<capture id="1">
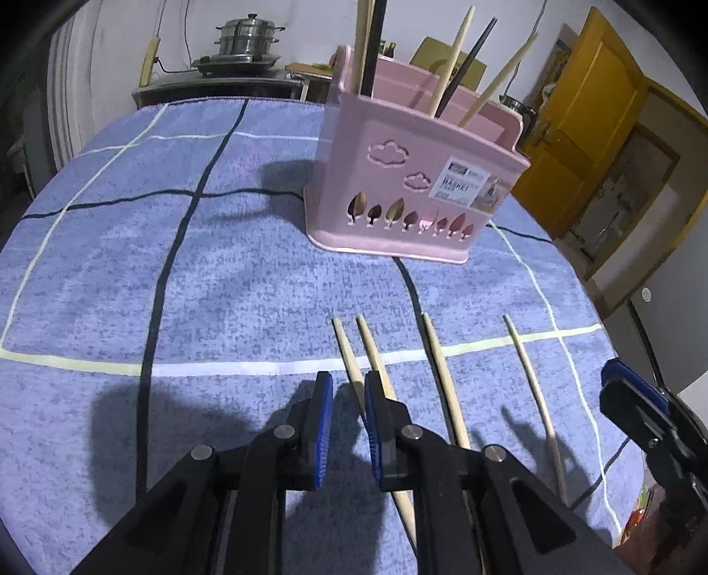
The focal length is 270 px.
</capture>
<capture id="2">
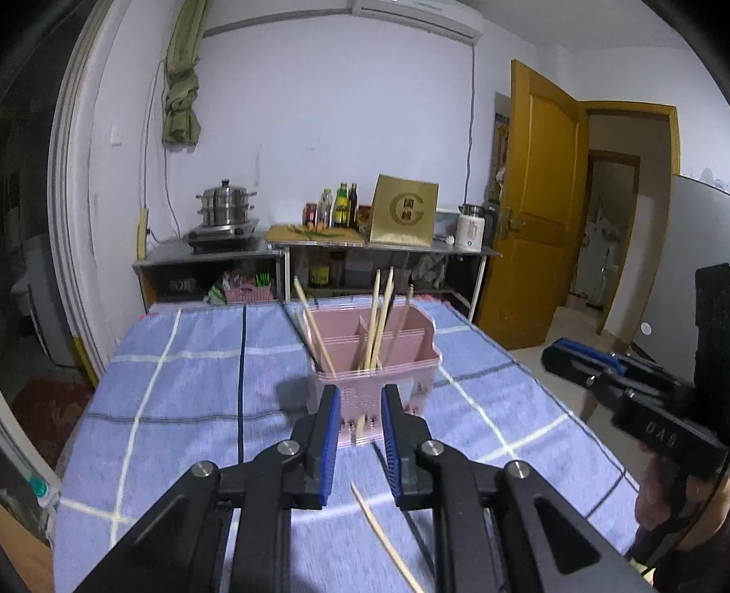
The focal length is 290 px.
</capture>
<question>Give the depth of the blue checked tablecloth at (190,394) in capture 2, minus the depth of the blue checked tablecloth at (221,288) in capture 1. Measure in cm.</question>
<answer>20.0 cm.</answer>
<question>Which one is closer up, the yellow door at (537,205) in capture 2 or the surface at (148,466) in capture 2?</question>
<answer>The surface at (148,466) in capture 2.</answer>
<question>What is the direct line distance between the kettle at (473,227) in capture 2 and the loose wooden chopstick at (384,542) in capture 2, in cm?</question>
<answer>~138.8 cm.</answer>
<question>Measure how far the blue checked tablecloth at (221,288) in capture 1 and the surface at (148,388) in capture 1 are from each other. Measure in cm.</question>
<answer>~7.2 cm.</answer>
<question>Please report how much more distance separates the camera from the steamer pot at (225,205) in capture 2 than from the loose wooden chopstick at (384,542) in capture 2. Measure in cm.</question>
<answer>~97.6 cm.</answer>
